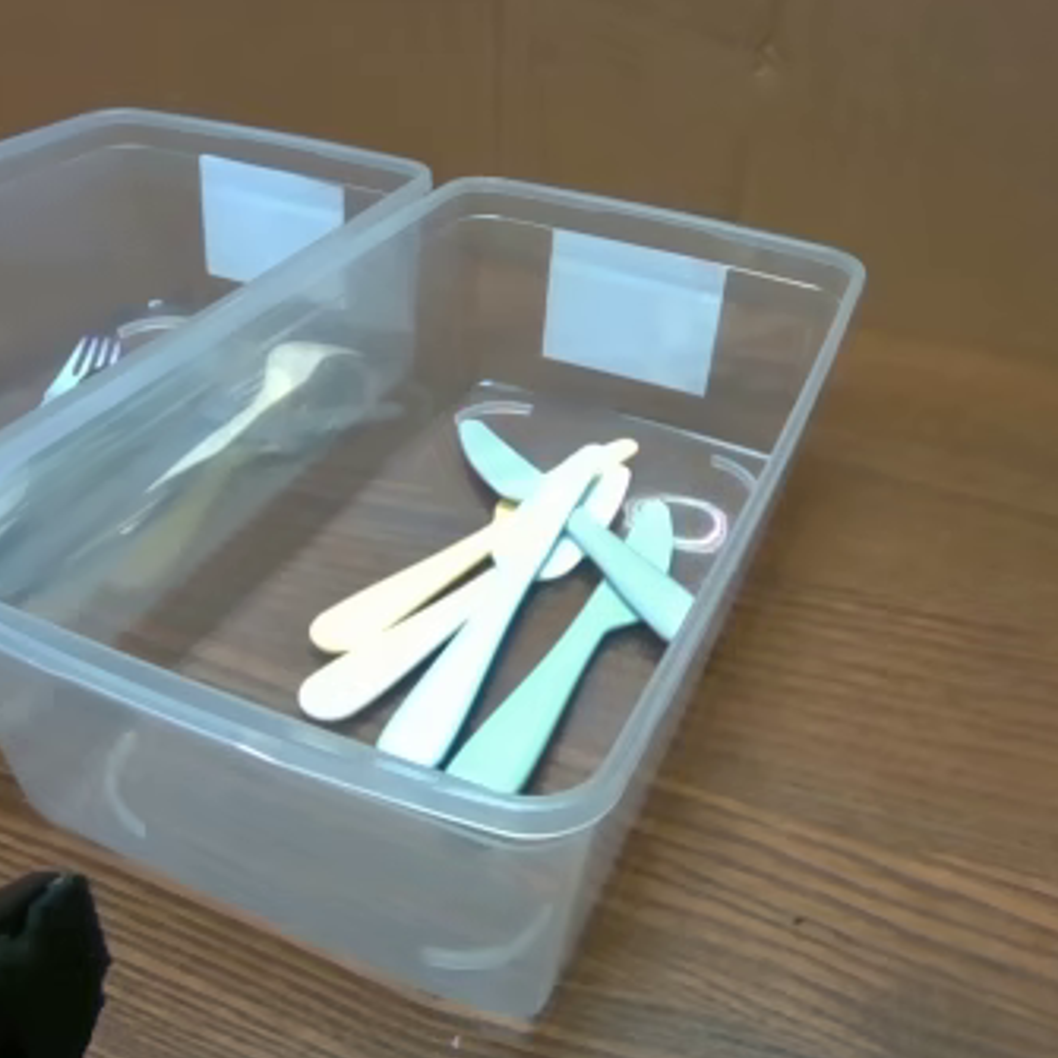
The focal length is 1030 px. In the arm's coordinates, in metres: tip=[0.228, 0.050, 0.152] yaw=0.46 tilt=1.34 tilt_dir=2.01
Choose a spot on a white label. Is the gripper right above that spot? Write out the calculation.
White label: pixel (626, 307)
Spot straight below the gripper: below the image
Gap right in the image ≈ 0.029 m
Gap up in the image ≈ 0.378 m
Image right, in the arm's axes = (cos(yaw), sin(yaw)) = (cos(0.46), sin(0.46)) = (0.896, 0.444)
Image up, in the arm's axes = (-sin(yaw), cos(yaw)) = (-0.444, 0.896)
Move = gap right × image right + gap up × image up = 0.029 × (0.896, 0.444) + 0.378 × (-0.444, 0.896) = (-0.142, 0.352) m
New position = tip + move = (0.228, 0.050) + (-0.142, 0.352) = (0.086, 0.402) m
Length of the move = √((-0.142)² + 0.352²) = 0.380 m
Lined up (within 0.02 m)? 0.380 ≥ 0.02, so no
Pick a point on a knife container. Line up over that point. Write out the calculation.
Knife container: pixel (364, 778)
Spot straight below the gripper: below the image
Gap right in the image ≈ -0.035 m
Gap up in the image ≈ 0.072 m
Image right, in the arm's axes = (cos(yaw), sin(yaw)) = (cos(0.46), sin(0.46)) = (0.896, 0.444)
Image up, in the arm's axes = (-sin(yaw), cos(yaw)) = (-0.444, 0.896)
Move = gap right × image right + gap up × image up = -0.035 × (0.896, 0.444) + 0.072 × (-0.444, 0.896) = (-0.063, 0.049) m
New position = tip + move = (0.228, 0.050) + (-0.063, 0.049) = (0.165, 0.099) m
Length of the move = √((-0.063)² + 0.049²) = 0.080 m
Lined up before the move (within 0.02 m)? 0.080 ≥ 0.02, so no
